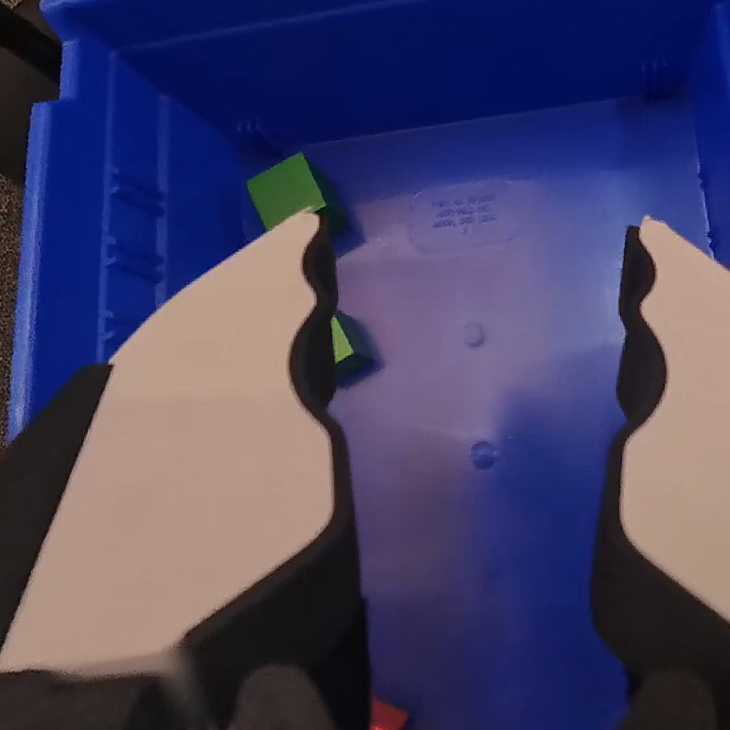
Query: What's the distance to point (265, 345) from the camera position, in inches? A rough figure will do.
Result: 4
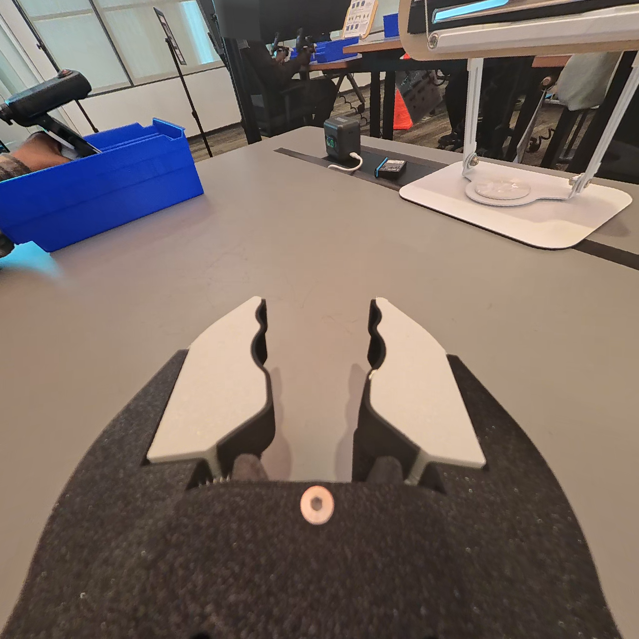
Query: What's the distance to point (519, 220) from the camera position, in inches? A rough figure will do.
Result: 12
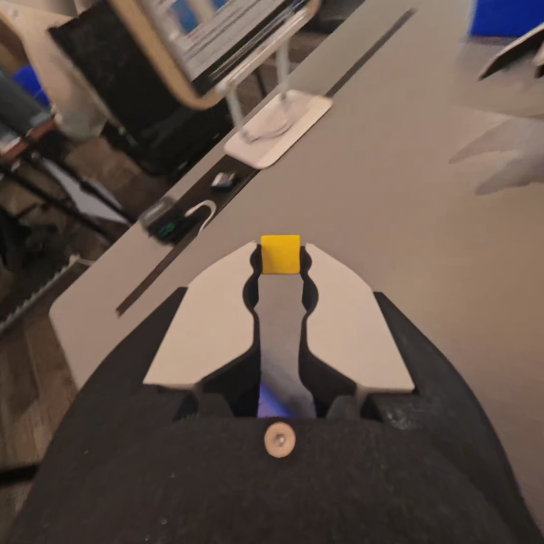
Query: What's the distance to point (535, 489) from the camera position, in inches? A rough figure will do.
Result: 9
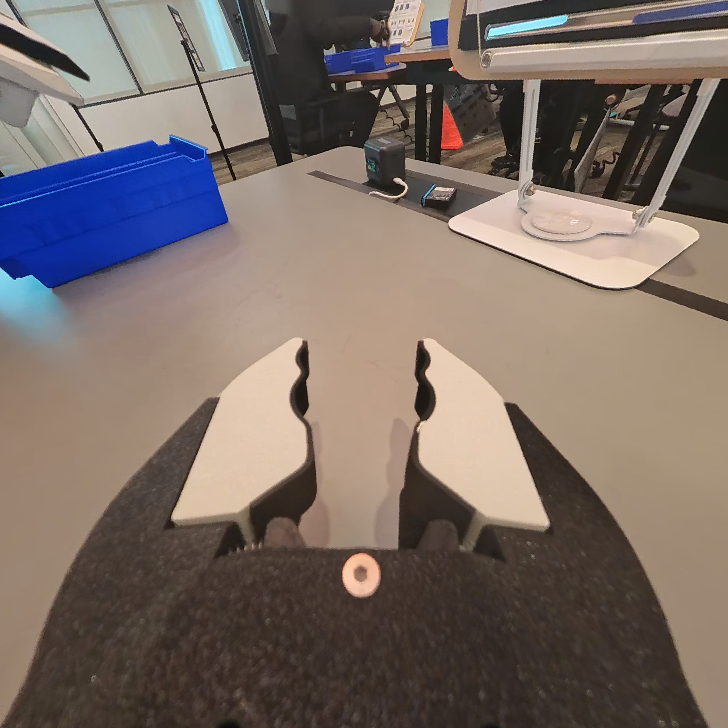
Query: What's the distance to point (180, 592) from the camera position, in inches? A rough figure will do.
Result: 2
